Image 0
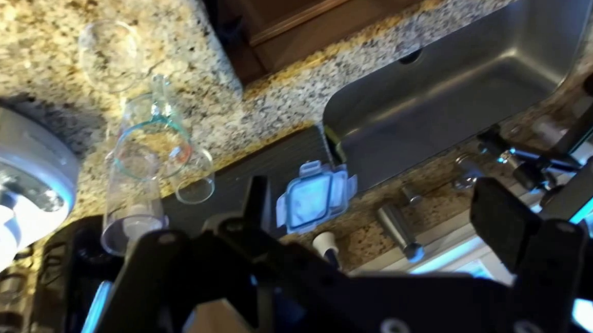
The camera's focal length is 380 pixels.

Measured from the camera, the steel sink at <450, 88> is 117.8 cm away.
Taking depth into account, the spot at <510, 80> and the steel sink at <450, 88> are 18.8 cm apart.
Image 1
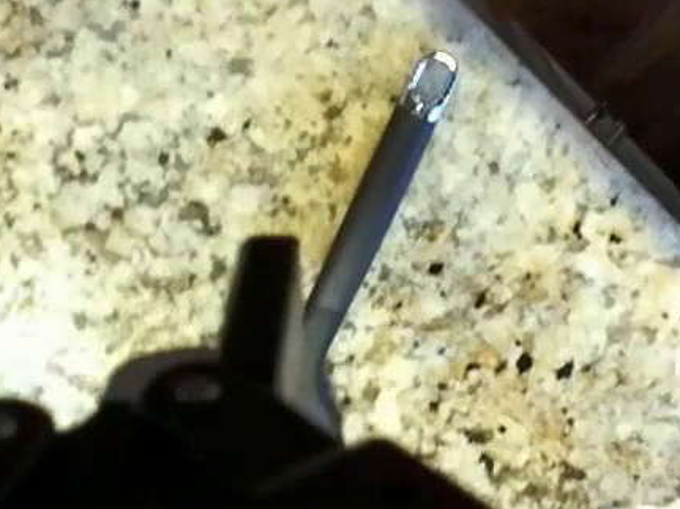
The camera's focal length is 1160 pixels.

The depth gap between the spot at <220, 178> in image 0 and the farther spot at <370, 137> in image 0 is 32.3 cm.
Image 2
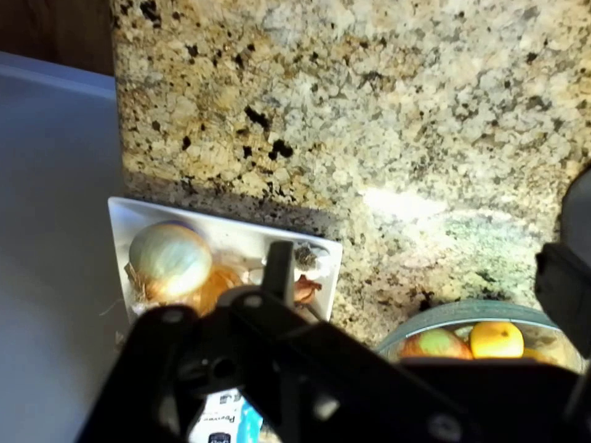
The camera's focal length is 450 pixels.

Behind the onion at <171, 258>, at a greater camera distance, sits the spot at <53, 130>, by 69.2 cm.
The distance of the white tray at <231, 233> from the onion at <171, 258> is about 7.2 cm.
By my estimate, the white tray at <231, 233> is 52.9 cm from the camera.
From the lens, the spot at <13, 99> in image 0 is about 58.4 cm away.
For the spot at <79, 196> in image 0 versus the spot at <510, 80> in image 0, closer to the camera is the spot at <79, 196> in image 0.
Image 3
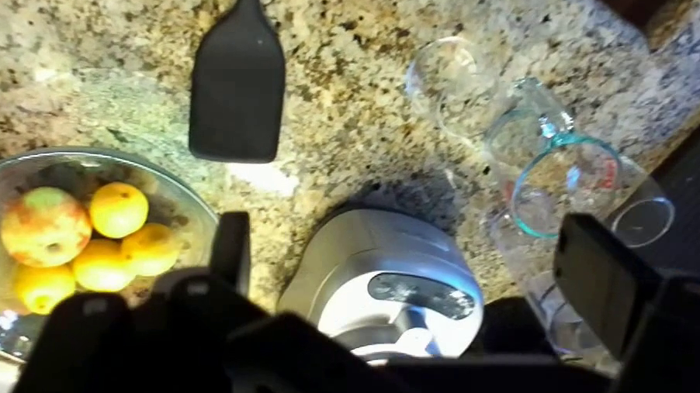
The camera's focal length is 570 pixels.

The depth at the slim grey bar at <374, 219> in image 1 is 55.8 cm.
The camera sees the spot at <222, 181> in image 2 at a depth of 51.9 cm.
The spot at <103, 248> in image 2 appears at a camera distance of 86.5 cm.
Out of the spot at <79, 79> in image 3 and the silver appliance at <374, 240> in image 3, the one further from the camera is the silver appliance at <374, 240> in image 3.
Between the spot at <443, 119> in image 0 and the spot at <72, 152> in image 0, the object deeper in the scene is the spot at <443, 119> in image 0.
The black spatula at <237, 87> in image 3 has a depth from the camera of 57.0 cm.
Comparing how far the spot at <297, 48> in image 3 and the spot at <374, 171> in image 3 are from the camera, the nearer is the spot at <297, 48> in image 3.
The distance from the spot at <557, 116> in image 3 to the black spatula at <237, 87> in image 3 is 31.1 cm.
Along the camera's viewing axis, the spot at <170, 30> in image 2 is 43.9 cm out.
